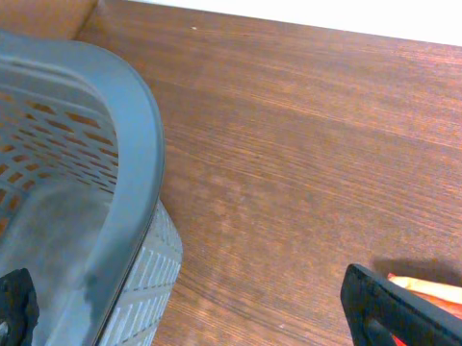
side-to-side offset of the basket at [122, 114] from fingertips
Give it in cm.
2.6 centimetres left

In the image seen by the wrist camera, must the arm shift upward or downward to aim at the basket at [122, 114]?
Up

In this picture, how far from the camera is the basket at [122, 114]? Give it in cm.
Approximately 12.3 centimetres

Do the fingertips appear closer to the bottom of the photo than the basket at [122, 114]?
Yes

